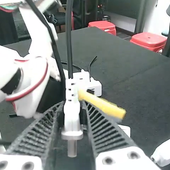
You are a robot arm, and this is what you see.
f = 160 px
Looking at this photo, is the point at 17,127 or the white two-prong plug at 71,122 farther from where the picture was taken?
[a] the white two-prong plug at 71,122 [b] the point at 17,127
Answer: b
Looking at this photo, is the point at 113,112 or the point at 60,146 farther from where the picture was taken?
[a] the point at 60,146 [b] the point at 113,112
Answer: a
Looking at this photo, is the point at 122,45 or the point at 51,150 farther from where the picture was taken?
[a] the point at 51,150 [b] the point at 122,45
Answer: b
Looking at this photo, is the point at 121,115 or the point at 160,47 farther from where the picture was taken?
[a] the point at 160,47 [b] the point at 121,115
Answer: a
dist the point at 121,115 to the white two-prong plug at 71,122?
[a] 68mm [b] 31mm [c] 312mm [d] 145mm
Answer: a
